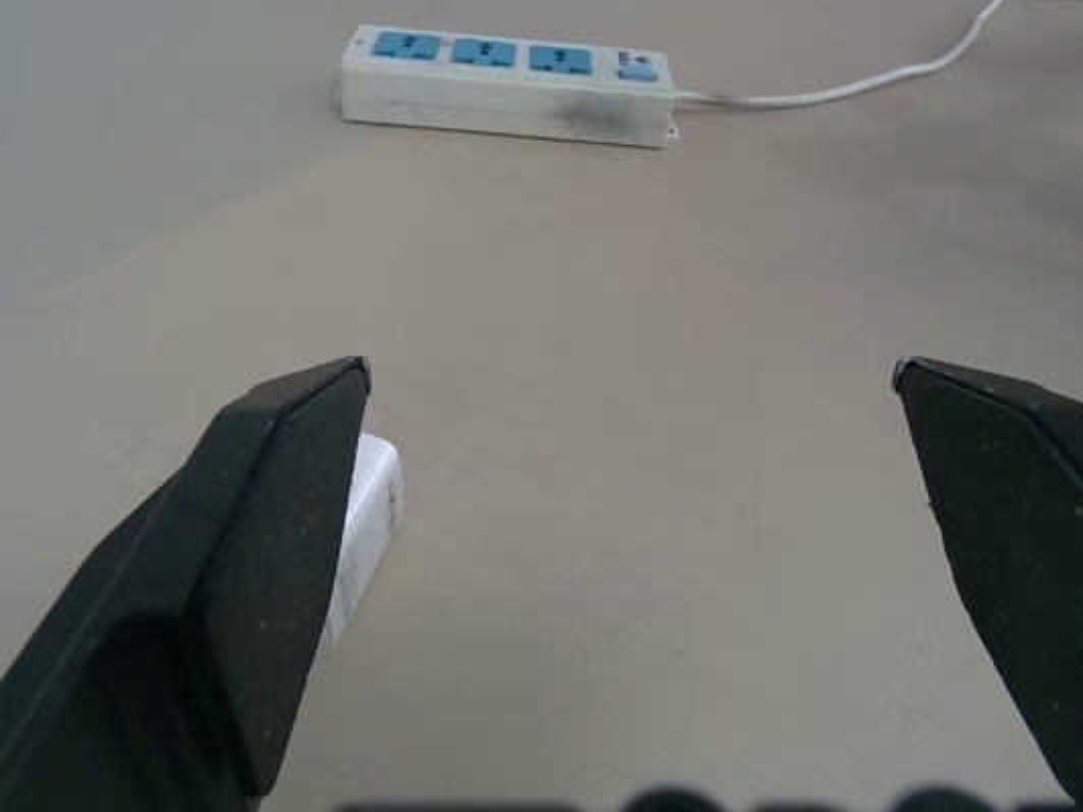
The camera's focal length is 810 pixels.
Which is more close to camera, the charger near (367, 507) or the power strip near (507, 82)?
Going with the charger.
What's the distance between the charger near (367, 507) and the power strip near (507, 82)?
Roughly 260 mm in a straight line.
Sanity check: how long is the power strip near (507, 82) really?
Estimated 168 mm.
